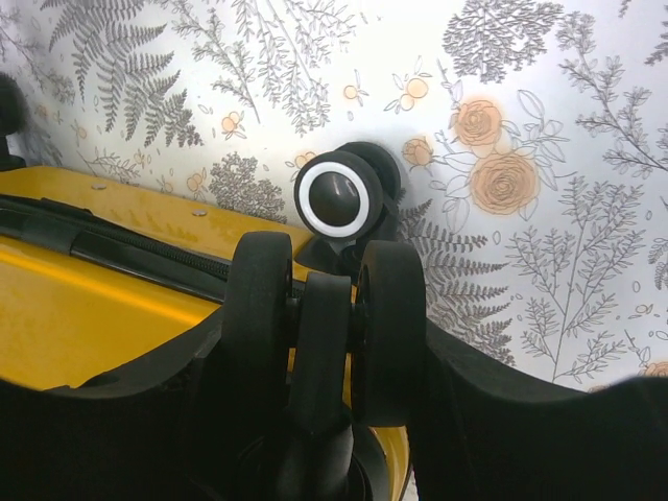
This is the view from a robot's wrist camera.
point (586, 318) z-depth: 27.4 centimeters.
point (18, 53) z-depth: 32.7 centimeters.
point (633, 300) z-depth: 26.0 centimeters.
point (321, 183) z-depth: 23.8 centimeters.
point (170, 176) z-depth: 33.0 centimeters.
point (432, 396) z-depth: 9.0 centimeters.
